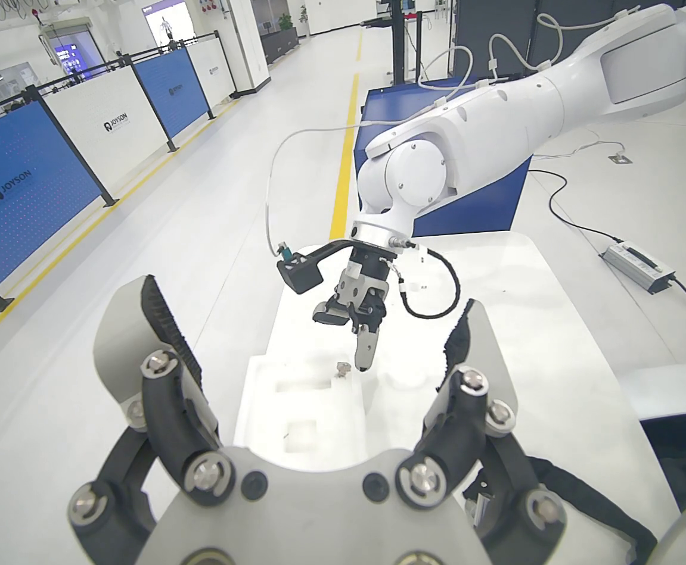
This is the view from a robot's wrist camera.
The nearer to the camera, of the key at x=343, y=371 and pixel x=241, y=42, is the key at x=343, y=371.
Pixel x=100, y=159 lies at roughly 2.67 m from the camera.
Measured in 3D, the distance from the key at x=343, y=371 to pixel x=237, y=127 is 4.50 m.
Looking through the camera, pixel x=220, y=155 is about 3.25 m away.
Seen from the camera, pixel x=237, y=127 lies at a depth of 3.98 m.
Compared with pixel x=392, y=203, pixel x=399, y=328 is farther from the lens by 0.23 m.
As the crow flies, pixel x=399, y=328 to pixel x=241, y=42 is 6.54 m.
